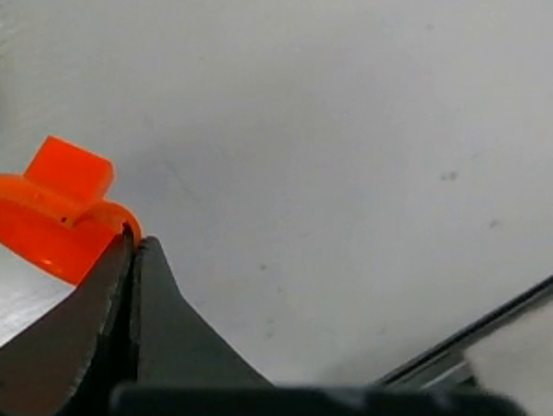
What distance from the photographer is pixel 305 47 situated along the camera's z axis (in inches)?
15.20

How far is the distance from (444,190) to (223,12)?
0.525 feet

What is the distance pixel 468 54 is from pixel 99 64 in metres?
0.207

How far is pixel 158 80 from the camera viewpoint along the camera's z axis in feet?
1.183

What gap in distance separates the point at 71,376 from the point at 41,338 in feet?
0.047

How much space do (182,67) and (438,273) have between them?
0.612 feet

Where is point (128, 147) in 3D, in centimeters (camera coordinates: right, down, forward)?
(-7.4, -3.0, 35.9)

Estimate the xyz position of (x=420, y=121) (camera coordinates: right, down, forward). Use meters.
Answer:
(0.078, -0.048, 0.415)

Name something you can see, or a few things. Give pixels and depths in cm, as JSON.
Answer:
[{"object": "round orange lego", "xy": [45, 221], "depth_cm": 14.9}]

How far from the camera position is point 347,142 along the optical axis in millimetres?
401

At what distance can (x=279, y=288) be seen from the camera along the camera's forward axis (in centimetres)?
39.7

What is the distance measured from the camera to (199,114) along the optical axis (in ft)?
1.214

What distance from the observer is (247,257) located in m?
0.388

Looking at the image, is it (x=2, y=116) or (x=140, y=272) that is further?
(x=2, y=116)

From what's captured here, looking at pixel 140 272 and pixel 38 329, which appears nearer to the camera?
pixel 38 329

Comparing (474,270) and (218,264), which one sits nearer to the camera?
(218,264)

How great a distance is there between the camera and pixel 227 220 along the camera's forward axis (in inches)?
15.04

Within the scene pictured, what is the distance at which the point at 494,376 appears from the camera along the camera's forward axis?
1.456ft
